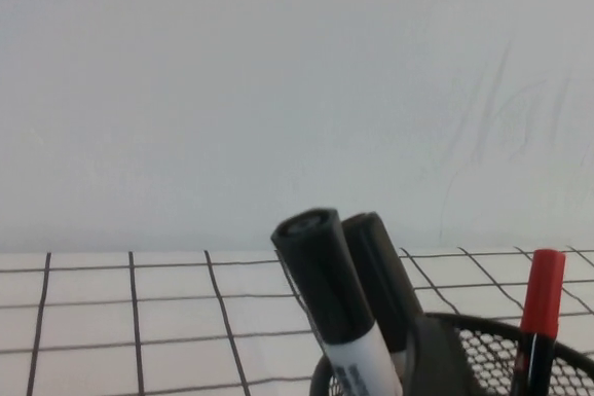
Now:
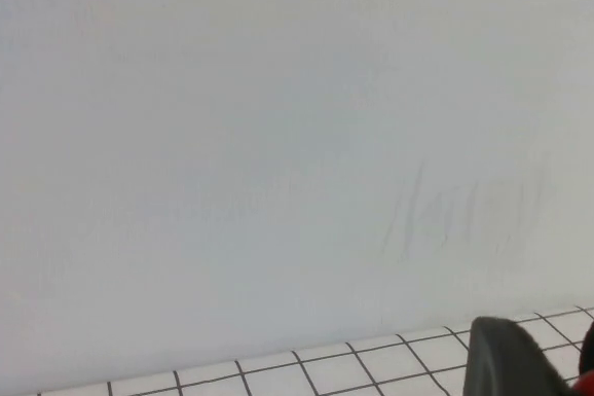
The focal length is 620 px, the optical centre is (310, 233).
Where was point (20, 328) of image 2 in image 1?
[36, 166]
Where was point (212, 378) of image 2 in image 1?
[247, 261]
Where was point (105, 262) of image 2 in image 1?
[140, 99]
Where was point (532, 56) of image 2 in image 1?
out of view
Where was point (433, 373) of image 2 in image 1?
[501, 286]
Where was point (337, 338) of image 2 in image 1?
hidden
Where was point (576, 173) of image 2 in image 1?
out of view
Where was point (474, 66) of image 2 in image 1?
out of view
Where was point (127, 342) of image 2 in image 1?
[156, 205]
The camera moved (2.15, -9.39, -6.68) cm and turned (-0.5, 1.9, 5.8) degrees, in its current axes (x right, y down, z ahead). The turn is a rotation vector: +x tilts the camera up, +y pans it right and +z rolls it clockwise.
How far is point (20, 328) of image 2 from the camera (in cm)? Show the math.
In image 1: (36, 166)
Lens distortion: small
Corrected for the turn = (36, 166) rotated by (0.5, -1.9, -5.8) degrees = (5, 189)
Disparity in y = 189 - 328 = -139 px
Pixels from centre = 189 - 233 = -44 px
Depth = (focal length * move down - pixels from centre * move ahead) / disparity = (620 * (-9.39) - (-44) * (-6.68)) / (-139) = (-5821.8 - 293.92) / (-139) = -6115.72 / (-139) = 44.0 cm
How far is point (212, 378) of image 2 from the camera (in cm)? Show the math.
In image 1: (247, 261)
Lens distortion: small
Corrected for the turn = (247, 261) rotated by (0.5, -1.9, -5.8) degrees = (229, 263)
Disparity in y = 263 - 378 = -115 px
Pixels from centre = 263 - 233 = 30 px
Depth = (focal length * move down - pixels from centre * move ahead) / disparity = (620 * (-9.39) - 30 * (-6.68)) / (-115) = (-5821.8 - (-200.4)) / (-115) = -5621.4 / (-115) = 48.9 cm
